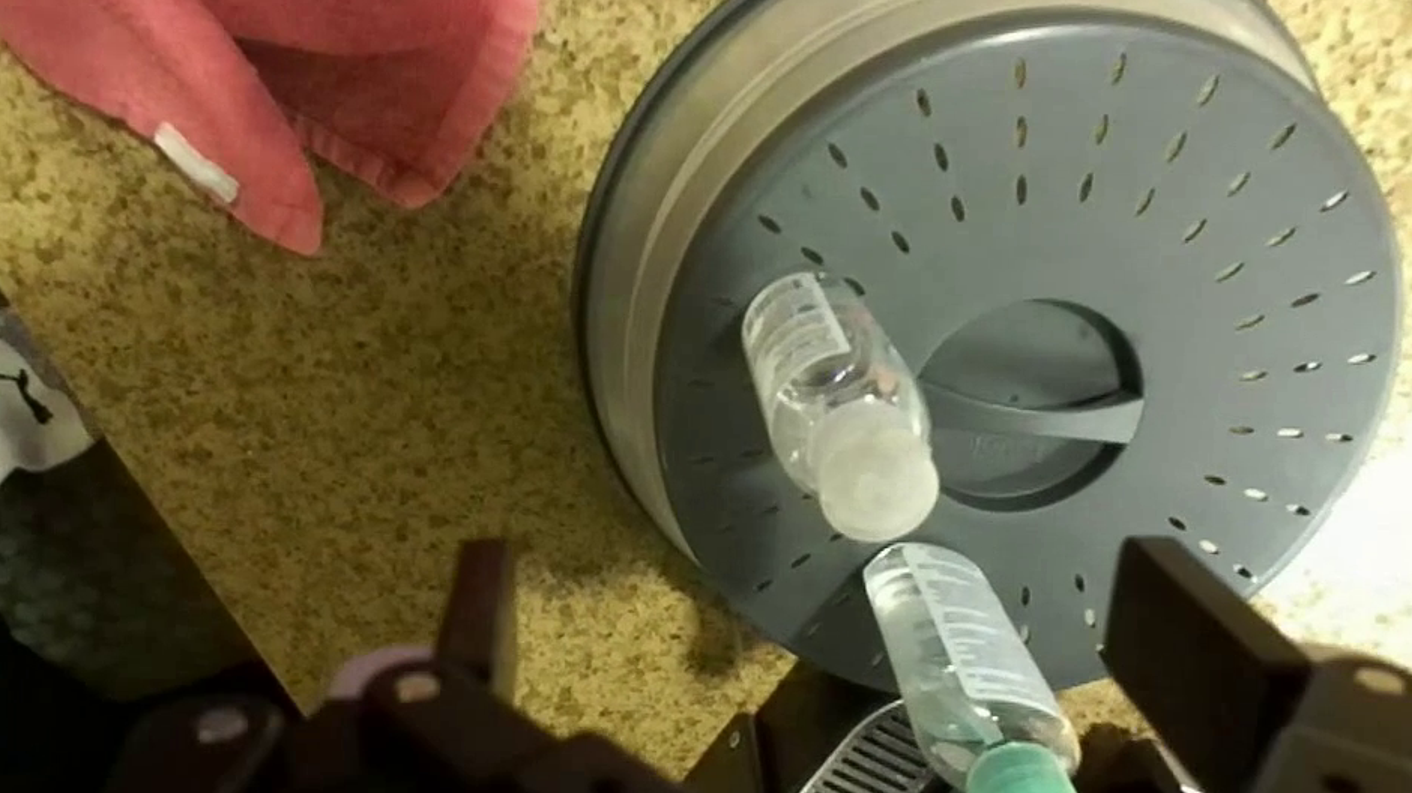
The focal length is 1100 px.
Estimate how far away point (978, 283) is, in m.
0.298
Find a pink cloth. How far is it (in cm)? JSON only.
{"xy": [265, 41], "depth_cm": 33.0}
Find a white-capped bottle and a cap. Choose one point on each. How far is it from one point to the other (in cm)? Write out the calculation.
White-capped bottle: pixel (844, 412), depth ~ 22.7 cm
Cap: pixel (879, 487), depth ~ 22.0 cm
Offset across the image ~ 1.6 cm
Depth offset = 22.7 - 22.0 = 0.7 cm
Straight-line distance = sqrt(offset across the image**2 + depth offset**2) = sqrt(1.6**2 + 0.7**2) = 1.7 cm
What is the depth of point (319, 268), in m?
0.384
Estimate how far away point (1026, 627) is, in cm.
34.8
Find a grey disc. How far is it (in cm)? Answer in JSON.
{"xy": [1085, 194], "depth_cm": 28.8}
